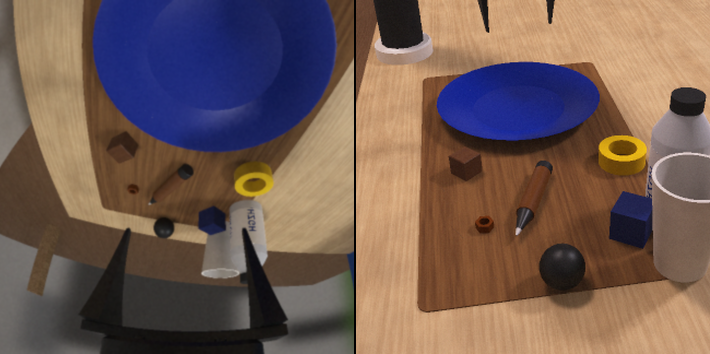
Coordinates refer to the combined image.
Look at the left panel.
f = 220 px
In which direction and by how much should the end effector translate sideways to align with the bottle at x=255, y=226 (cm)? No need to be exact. 9 centimetres to the right
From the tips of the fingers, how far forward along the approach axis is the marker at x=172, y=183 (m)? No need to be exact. 0.14 metres
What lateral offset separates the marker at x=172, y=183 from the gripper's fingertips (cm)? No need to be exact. 3 centimetres to the left
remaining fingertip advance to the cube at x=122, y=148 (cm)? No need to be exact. 12 centimetres
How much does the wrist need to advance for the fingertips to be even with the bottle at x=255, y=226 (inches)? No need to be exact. 4 inches
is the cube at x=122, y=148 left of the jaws Yes
